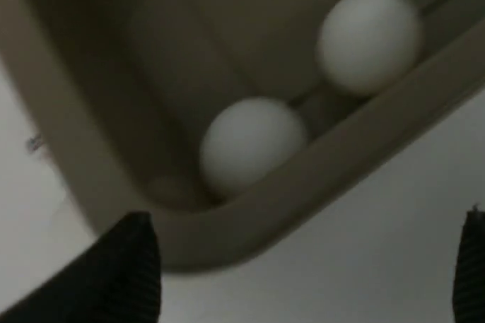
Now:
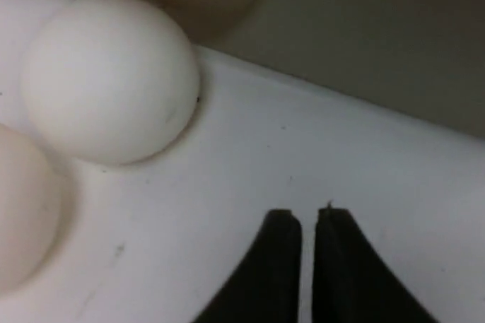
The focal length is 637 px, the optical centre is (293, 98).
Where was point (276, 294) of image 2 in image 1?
on the gripper
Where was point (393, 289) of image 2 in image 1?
on the gripper
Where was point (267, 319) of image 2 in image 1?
on the gripper
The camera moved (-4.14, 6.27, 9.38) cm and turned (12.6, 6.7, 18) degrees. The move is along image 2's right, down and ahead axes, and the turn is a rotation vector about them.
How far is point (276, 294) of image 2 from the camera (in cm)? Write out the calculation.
In image 1: it moves with the camera, so can't triangulate
Depth ~ 8.6 cm
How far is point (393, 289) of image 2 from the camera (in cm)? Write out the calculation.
In image 1: it moves with the camera, so can't triangulate
Depth ~ 8.8 cm
